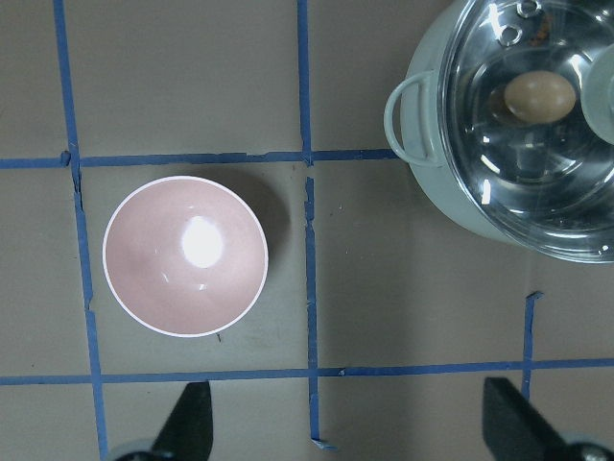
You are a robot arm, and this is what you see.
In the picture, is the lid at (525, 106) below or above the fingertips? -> Above
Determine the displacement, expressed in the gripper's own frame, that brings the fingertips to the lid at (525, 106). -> 13.8 centimeters right, 12.9 centimeters up, 16.3 centimeters forward
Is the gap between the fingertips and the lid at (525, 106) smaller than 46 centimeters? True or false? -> True
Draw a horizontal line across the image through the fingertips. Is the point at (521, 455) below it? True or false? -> True
